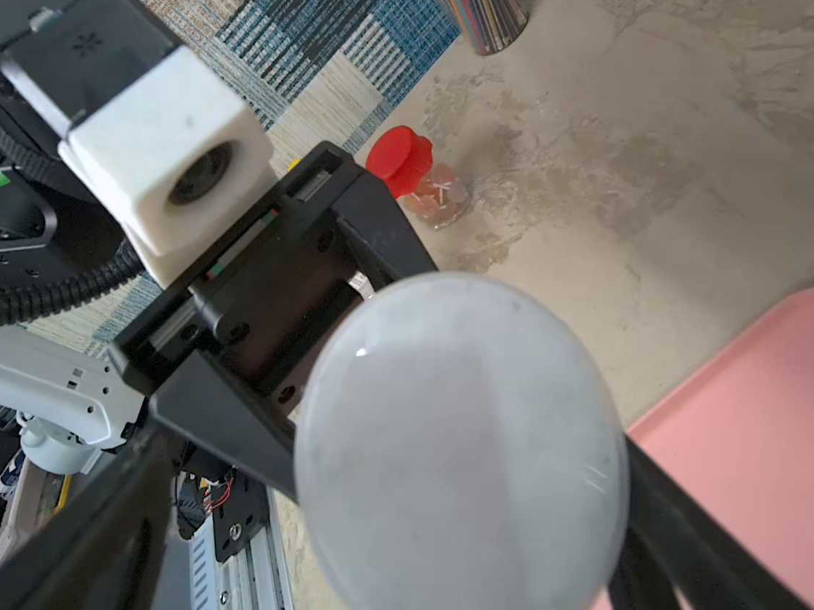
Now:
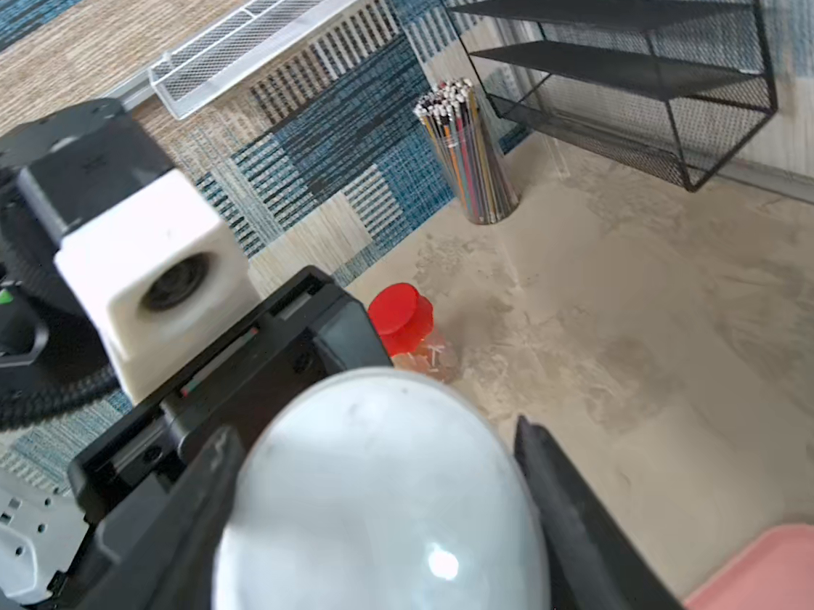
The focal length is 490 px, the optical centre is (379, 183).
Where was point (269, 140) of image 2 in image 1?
[250, 9]
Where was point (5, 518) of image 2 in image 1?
[72, 384]
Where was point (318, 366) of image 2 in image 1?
moved
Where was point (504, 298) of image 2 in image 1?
[513, 124]
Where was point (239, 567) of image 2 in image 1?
moved
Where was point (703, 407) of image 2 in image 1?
[722, 191]
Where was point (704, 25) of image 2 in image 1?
out of view
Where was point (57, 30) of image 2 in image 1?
out of view
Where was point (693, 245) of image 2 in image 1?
[720, 21]
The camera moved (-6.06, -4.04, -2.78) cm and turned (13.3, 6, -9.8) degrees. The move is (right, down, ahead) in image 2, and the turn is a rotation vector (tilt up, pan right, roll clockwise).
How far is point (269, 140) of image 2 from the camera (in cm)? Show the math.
Same point in image 1: (250, 9)
Lens distortion: small, but non-square pixels can throw off triangulation
Depth ≈ 73.4 cm
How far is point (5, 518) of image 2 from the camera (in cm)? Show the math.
Same point in image 1: (72, 384)
Lens distortion: small, but non-square pixels can throw off triangulation
Depth ≈ 39.6 cm
